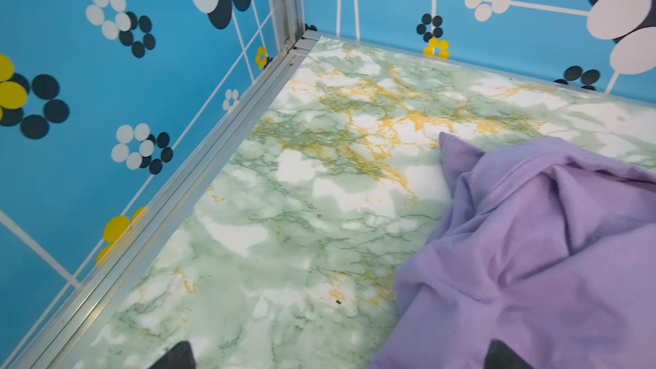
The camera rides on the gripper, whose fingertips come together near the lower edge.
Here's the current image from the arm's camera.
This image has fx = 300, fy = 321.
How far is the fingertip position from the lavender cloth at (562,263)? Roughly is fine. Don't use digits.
seventeen centimetres
